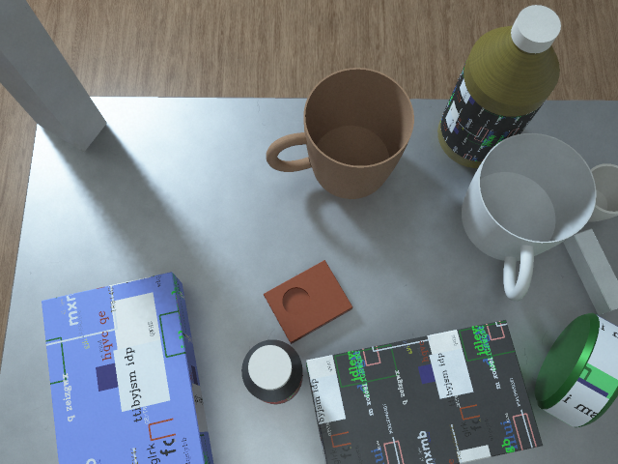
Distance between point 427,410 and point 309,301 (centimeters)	13.7
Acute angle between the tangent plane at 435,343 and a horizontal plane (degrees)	0
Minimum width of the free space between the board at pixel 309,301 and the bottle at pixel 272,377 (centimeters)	0.7
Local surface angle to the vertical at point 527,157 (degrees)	3
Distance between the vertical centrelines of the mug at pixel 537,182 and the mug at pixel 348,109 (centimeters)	15.1
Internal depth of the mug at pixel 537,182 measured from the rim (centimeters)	7.0
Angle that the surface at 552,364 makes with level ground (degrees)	90
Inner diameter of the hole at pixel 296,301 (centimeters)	2.4
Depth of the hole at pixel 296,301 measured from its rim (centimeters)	0.4
